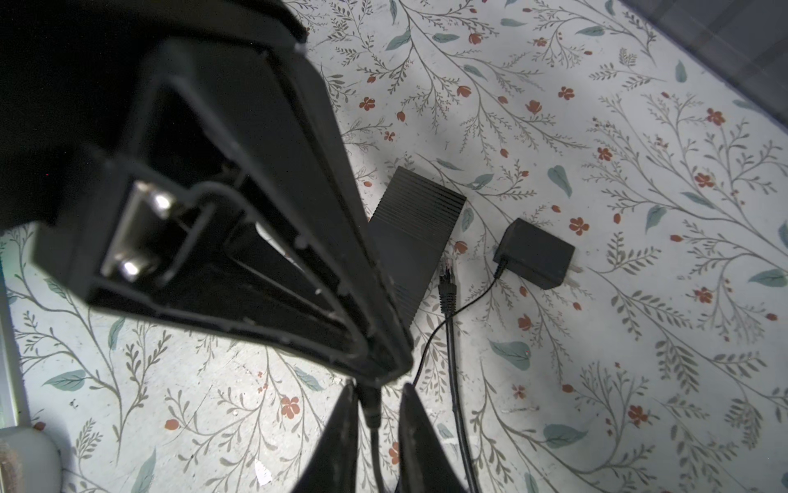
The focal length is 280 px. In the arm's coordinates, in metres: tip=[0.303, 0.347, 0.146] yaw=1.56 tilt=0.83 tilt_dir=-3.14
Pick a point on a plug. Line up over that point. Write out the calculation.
Plug: pixel (534, 254)
Going straight down, the gripper lands at: (379, 371)
Error right in the image ~ 0.125 m
Error up in the image ~ 0.080 m
Image right, in the arm's axes = (cos(yaw), sin(yaw)) = (cos(1.56), sin(1.56)) = (0.011, 1.000)
Image up, in the arm's axes = (-sin(yaw), cos(yaw)) = (-1.000, 0.011)
Move = error right * image right + error up * image up = 0.125 * (0.011, 1.000) + 0.080 * (-1.000, 0.011) = (-0.079, 0.126) m
New position = tip + move = (0.303, 0.347) + (-0.079, 0.126) = (0.224, 0.473) m
Length of the move = sqrt((-0.079)**2 + 0.126**2) = 0.149 m
Lined up before moving (within 0.02 m)? 0.149 >= 0.02, so no
